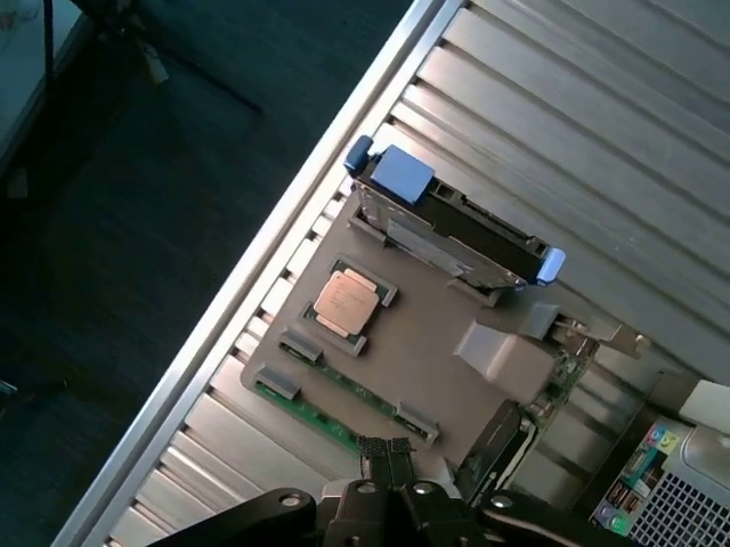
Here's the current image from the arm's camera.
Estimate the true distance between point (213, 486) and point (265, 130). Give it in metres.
1.07

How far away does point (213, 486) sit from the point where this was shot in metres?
0.38

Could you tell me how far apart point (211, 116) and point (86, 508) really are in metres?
1.13

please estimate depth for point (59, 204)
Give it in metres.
1.30

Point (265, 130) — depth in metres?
1.26

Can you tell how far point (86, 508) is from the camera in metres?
0.39

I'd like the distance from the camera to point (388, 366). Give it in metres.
0.37

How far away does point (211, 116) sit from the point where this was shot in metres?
1.27

